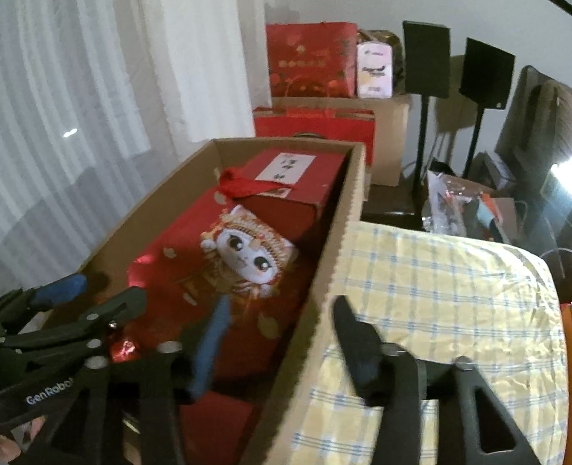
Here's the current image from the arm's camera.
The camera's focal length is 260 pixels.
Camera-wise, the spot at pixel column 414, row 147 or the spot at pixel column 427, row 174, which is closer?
The spot at pixel column 427, row 174
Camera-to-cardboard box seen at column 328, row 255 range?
182mm
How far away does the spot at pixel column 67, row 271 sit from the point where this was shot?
347mm
